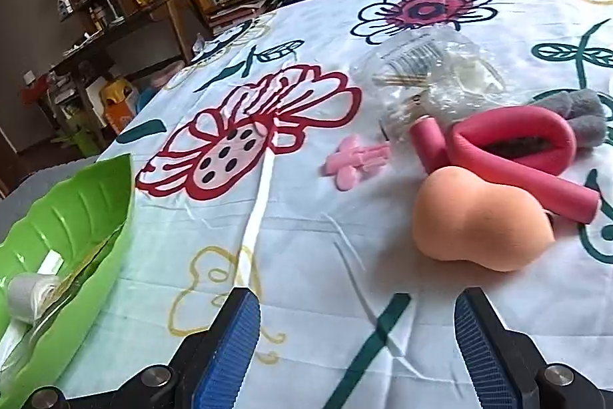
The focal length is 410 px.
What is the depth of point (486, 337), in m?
0.09
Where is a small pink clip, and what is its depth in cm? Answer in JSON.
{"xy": [354, 162], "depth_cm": 23.9}
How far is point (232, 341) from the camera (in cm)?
9.3
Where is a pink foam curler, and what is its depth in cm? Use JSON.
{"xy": [504, 145], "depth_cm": 18.2}
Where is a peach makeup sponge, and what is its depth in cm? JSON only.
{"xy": [481, 219], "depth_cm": 14.9}
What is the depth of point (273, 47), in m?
0.44
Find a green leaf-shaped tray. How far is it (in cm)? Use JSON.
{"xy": [91, 205], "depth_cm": 28.5}
